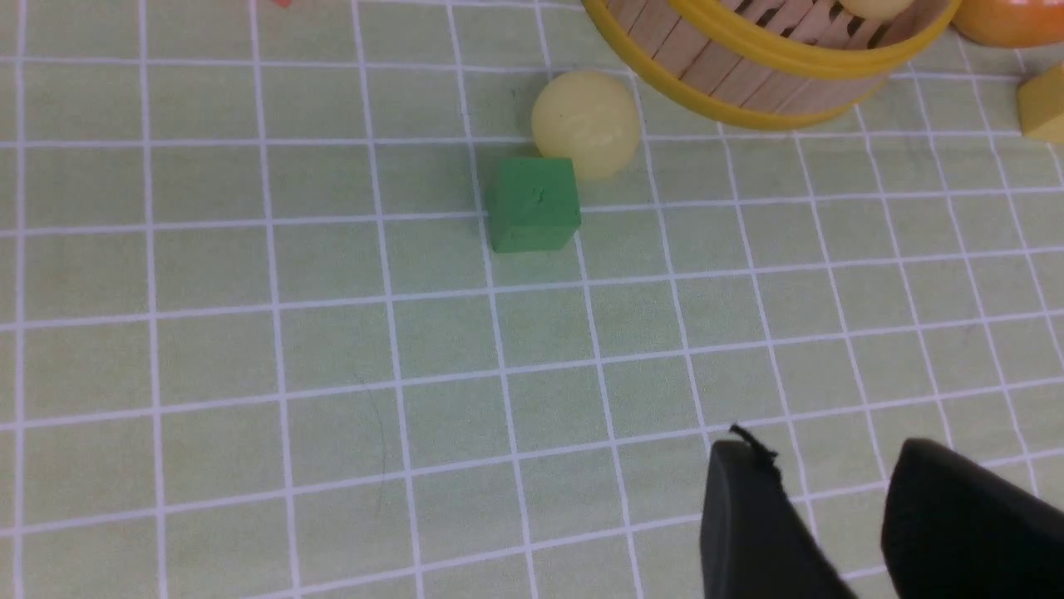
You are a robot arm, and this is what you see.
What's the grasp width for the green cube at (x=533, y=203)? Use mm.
44

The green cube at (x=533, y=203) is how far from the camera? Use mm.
339

